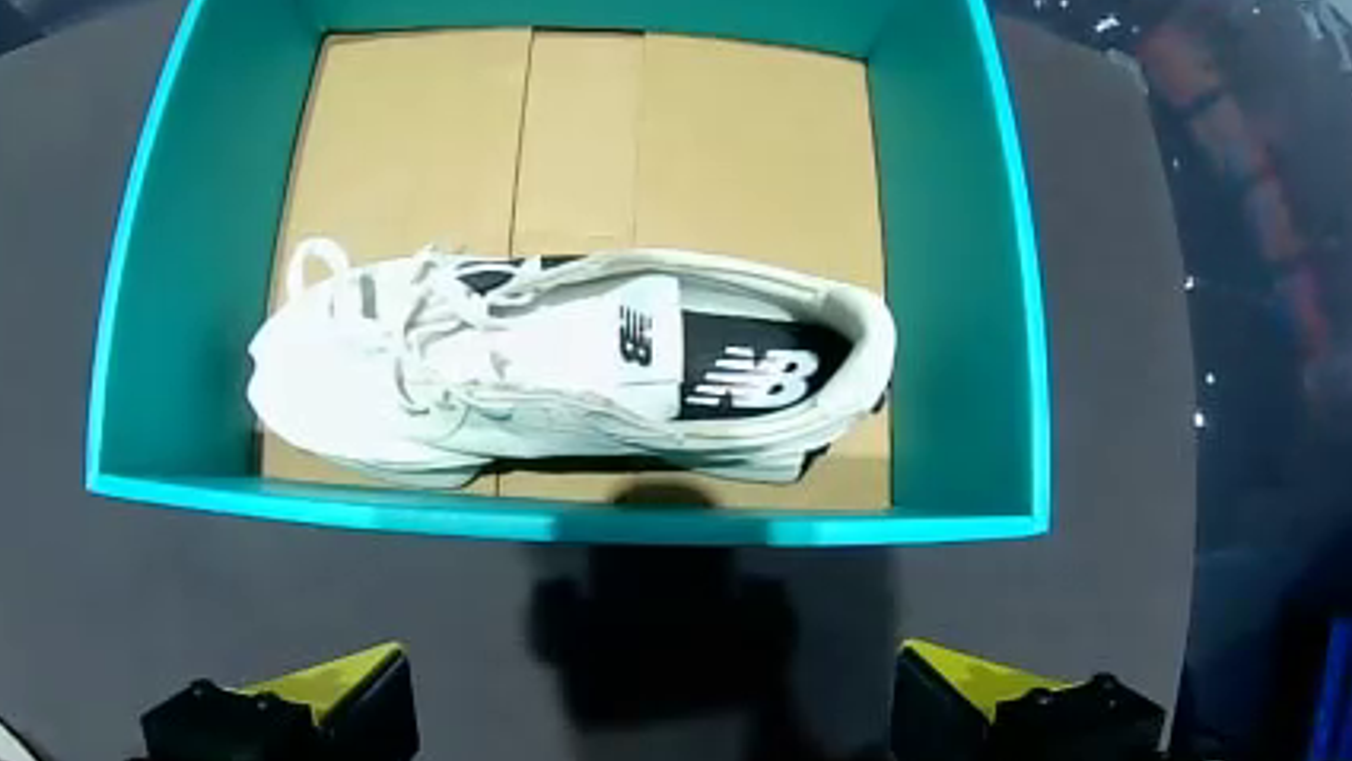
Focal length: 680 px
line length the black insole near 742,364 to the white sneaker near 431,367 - 5 inches.
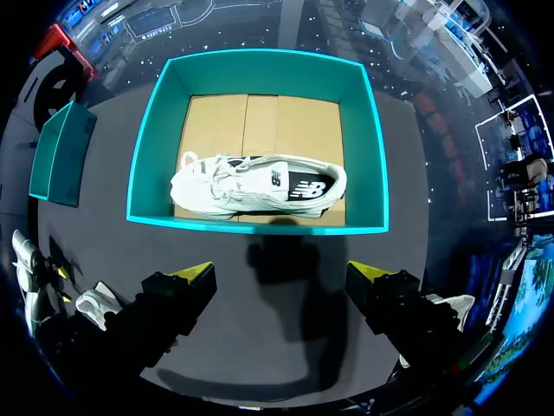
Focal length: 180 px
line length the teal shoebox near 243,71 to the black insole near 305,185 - 10 inches.
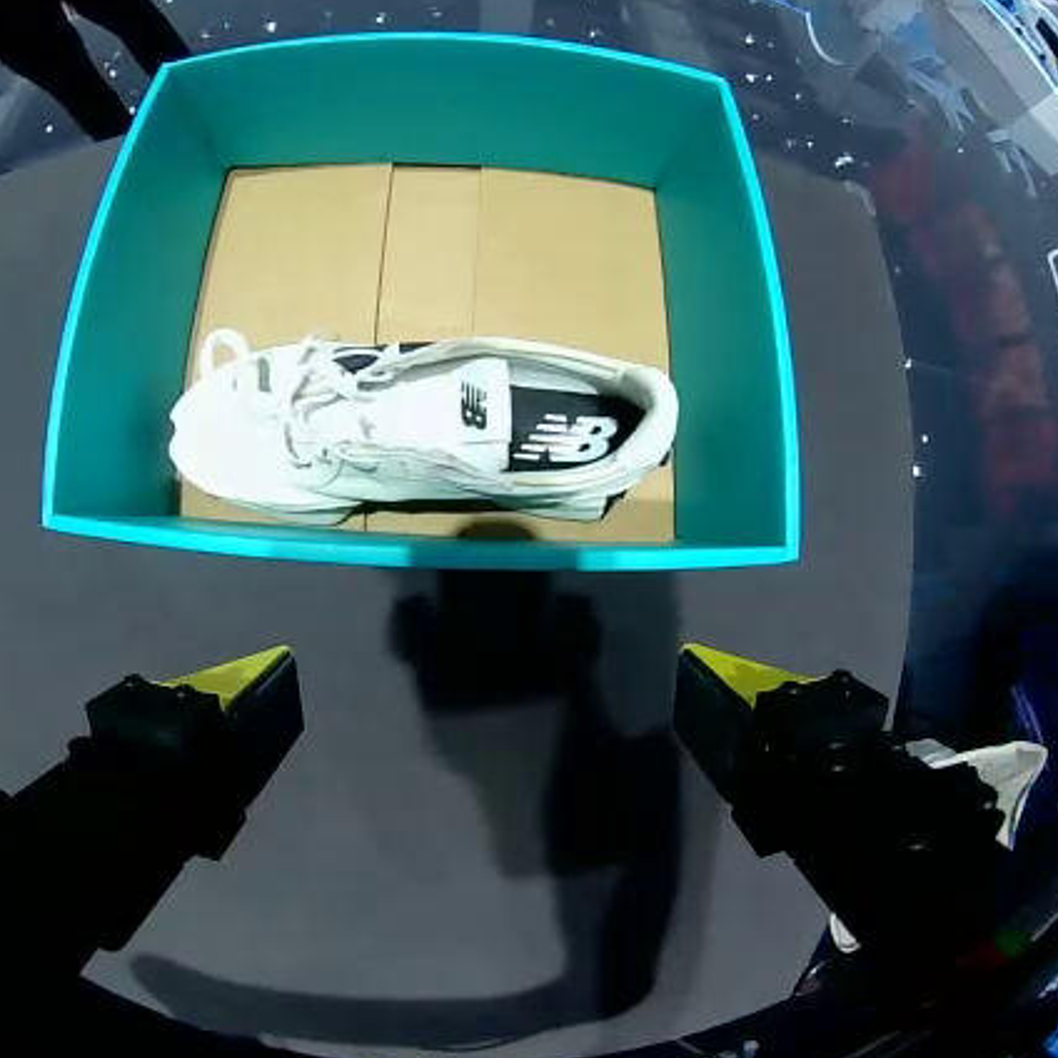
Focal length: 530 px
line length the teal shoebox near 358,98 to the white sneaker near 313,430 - 9 inches.
